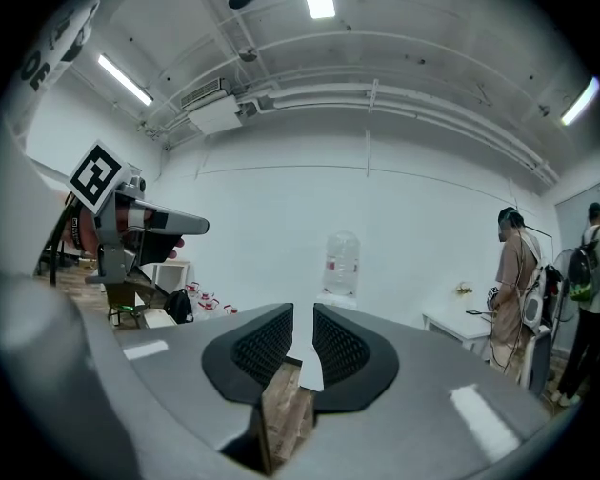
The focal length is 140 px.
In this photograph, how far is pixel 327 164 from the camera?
1471 millimetres

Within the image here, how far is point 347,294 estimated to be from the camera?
1.04m

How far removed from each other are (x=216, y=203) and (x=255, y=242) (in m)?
0.88

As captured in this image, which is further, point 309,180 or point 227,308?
point 309,180

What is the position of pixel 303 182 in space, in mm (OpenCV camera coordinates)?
(36, -627, 1497)

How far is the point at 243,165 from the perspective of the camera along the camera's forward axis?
1773 millimetres

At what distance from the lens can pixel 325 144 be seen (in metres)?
1.53

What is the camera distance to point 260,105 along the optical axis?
1376 millimetres

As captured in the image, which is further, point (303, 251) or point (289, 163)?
point (289, 163)

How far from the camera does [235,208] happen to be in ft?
5.45

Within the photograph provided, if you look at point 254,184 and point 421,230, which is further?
point 254,184

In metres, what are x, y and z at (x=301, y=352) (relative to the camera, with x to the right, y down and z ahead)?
(0.012, 1.091, 1.196)

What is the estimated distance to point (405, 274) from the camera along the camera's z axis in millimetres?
1106

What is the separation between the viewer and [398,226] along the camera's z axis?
1189 mm

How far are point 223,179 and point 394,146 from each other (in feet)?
7.47

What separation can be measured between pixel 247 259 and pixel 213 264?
499mm

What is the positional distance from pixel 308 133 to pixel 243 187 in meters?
1.10

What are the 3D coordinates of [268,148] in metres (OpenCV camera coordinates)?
(-0.436, -1.244, 1.728)

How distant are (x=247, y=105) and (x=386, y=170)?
2.08 m

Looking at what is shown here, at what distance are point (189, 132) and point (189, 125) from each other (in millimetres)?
231

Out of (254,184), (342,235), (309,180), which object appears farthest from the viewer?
(254,184)

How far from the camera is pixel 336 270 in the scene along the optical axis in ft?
3.35

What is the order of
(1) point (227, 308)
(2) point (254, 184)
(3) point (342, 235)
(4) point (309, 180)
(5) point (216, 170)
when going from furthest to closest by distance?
(5) point (216, 170)
(2) point (254, 184)
(4) point (309, 180)
(1) point (227, 308)
(3) point (342, 235)
